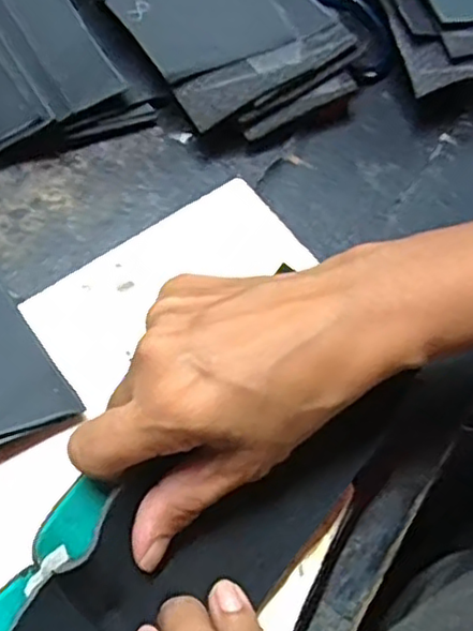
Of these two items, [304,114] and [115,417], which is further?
[304,114]

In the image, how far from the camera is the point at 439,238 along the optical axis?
0.28 meters

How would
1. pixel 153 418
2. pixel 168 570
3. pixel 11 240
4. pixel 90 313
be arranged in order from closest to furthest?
pixel 153 418, pixel 168 570, pixel 90 313, pixel 11 240

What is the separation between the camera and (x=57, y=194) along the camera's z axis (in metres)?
0.38

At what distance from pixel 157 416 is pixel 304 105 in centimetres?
22.6

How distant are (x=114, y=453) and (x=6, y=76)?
236 millimetres

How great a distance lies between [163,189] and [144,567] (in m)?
0.21

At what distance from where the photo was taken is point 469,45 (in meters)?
0.40

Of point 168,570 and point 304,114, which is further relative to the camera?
point 304,114

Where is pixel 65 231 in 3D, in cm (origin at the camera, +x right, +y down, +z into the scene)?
(-9.2, -4.5, 36.8)

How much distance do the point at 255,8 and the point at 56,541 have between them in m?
0.30

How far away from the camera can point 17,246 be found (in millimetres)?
360

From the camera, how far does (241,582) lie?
0.883ft

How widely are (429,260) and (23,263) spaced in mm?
204

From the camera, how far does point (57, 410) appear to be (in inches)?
11.44

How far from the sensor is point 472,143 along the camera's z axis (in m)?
0.41

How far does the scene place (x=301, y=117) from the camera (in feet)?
1.29

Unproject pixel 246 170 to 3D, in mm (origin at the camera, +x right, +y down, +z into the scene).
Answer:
(4, -81, 395)

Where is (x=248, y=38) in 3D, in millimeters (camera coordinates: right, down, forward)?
(5, -150, 385)

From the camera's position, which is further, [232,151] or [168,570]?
[232,151]

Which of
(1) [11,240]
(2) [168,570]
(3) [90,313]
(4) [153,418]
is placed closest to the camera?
(4) [153,418]

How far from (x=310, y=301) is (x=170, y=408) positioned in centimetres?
6.6

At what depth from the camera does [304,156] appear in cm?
40.0
